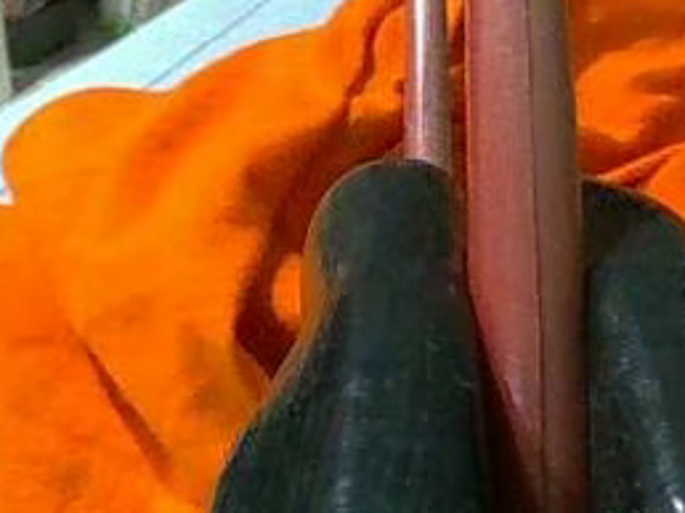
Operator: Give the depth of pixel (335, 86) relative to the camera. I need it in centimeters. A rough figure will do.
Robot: 21 cm.
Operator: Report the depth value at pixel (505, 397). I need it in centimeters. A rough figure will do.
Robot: 7 cm.
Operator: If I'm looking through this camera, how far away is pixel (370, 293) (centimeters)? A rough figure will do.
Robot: 7 cm.
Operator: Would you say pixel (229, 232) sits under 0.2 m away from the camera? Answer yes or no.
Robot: Yes.
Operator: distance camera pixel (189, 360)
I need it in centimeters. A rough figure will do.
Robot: 16 cm.
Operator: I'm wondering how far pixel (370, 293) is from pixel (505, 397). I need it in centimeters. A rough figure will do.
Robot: 1 cm.
